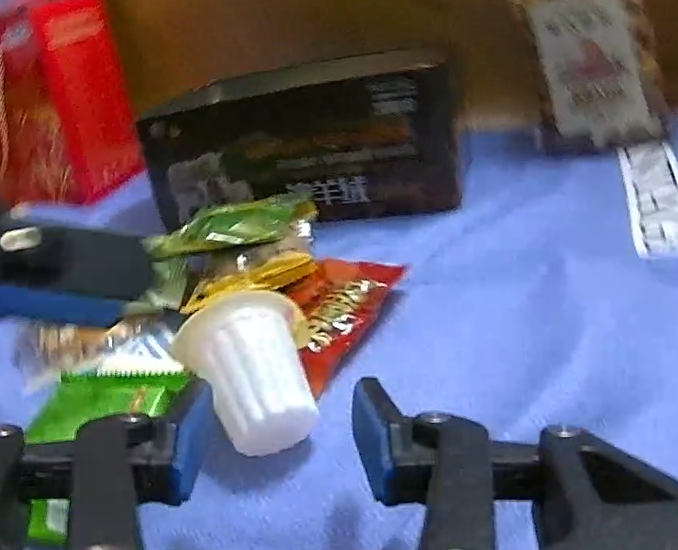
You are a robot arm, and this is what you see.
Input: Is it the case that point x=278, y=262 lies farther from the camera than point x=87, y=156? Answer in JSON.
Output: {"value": false}
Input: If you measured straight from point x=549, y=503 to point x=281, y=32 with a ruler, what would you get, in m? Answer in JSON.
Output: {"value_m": 0.502}
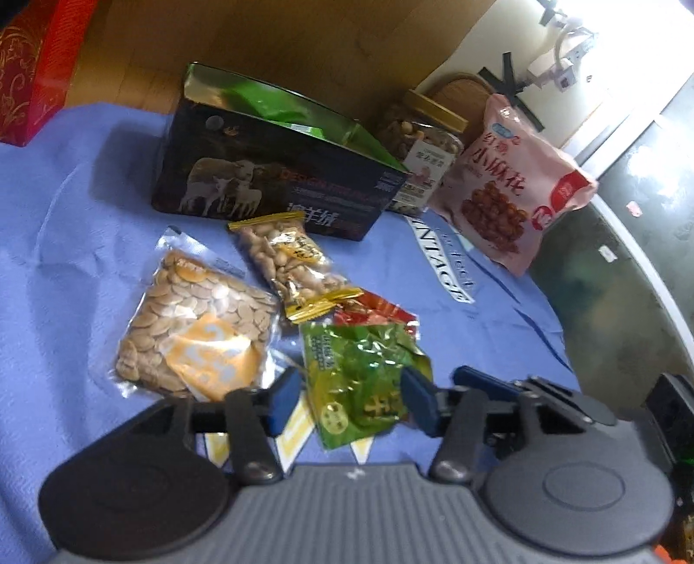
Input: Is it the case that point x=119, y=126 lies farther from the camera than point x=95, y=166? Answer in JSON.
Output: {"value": true}
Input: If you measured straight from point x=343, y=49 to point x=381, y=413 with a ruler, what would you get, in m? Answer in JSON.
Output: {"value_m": 0.380}
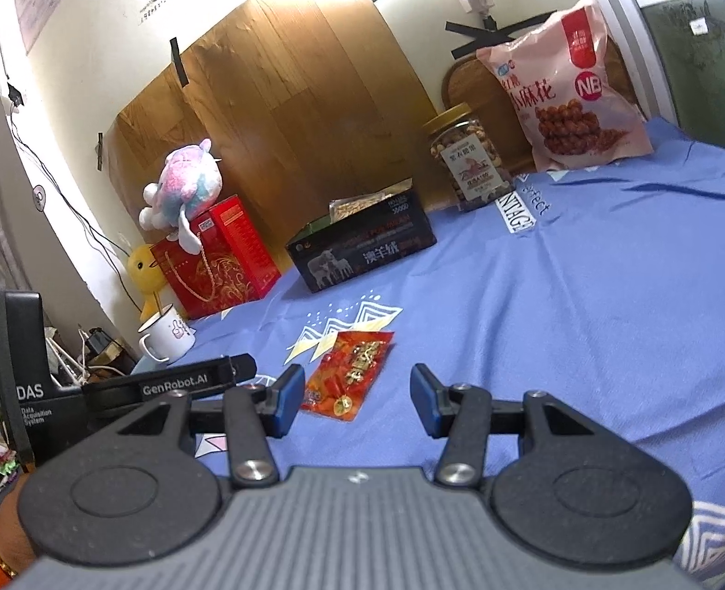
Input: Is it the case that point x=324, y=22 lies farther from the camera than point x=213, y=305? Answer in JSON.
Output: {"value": false}
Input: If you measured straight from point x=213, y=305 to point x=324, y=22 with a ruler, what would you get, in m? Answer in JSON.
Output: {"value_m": 0.587}
